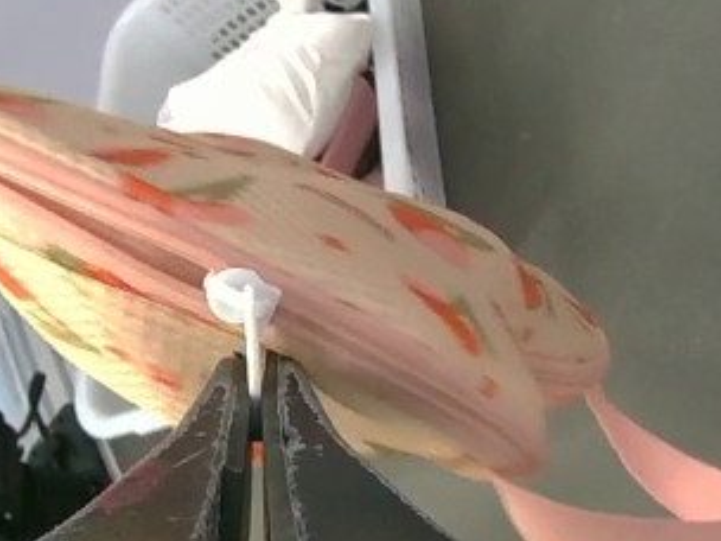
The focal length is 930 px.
### Depth reading at the spot at [420, 138]? I need it in centimetres. No need to be exact. Return JSON.
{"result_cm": 54}

### Which has the lower depth value, the spot at [634, 145] or the spot at [29, 150]? Return JSON.
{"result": "spot at [29, 150]"}

### camera to the spot at [84, 88] distance pls
I need it in centimetres. No need to be exact. Return JSON.
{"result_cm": 84}

